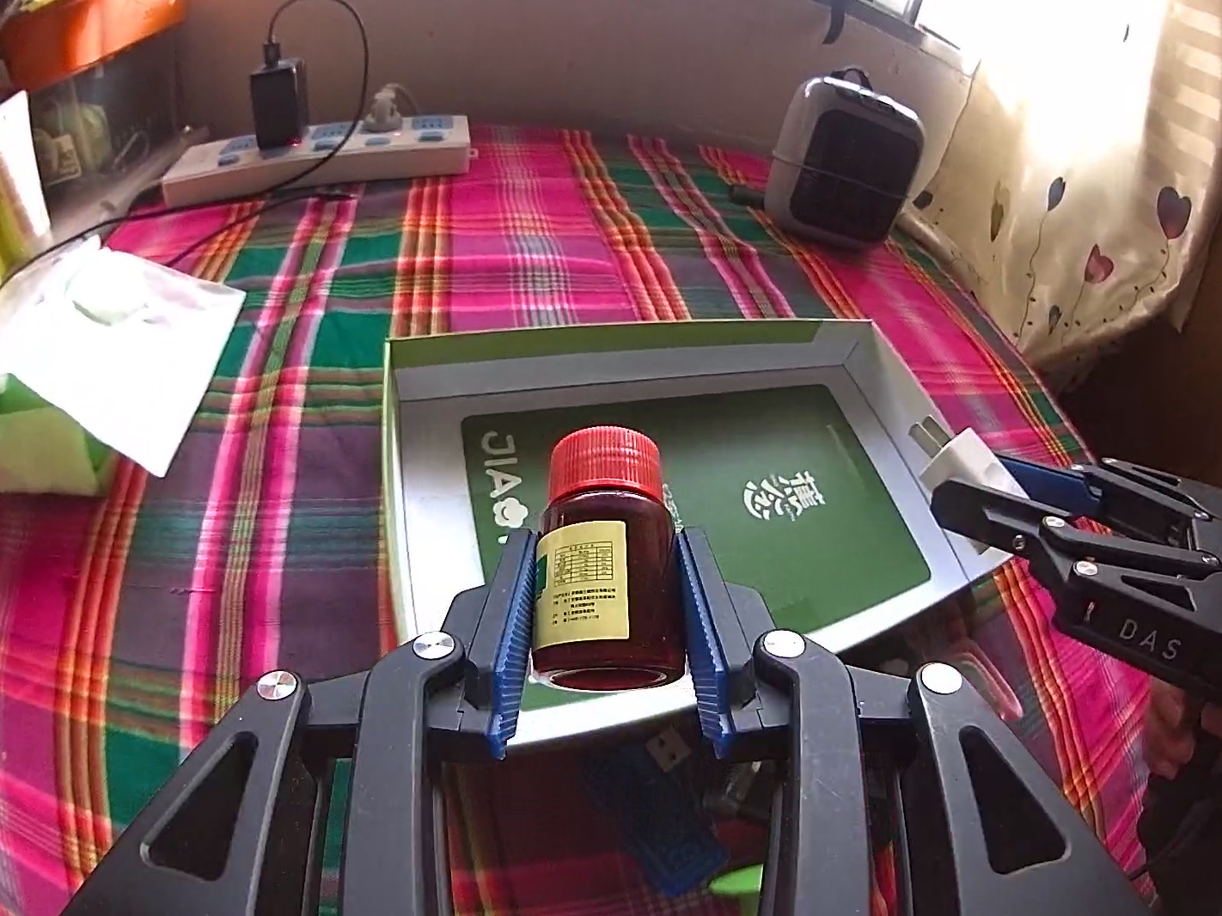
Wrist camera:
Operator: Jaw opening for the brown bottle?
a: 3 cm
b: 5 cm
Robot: a: 3 cm
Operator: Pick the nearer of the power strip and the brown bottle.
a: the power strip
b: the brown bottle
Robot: b: the brown bottle
